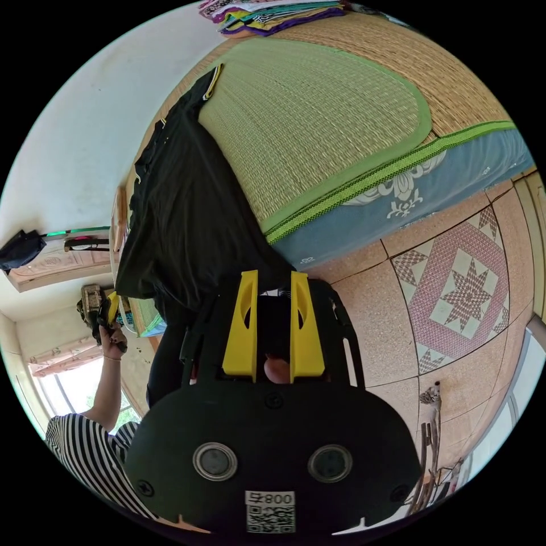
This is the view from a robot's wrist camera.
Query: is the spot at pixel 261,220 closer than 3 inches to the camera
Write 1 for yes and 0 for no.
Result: 0
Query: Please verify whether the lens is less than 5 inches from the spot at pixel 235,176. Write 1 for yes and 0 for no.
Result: 0
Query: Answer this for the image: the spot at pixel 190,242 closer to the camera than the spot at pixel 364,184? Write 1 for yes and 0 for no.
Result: 0
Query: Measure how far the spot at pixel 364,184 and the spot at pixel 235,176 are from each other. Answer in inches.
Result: Roughly 6.4 inches in a straight line.
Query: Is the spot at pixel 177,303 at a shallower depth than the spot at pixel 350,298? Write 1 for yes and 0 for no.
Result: 1
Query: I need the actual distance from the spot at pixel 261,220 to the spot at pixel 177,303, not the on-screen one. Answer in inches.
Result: Around 9.5 inches, point to point.
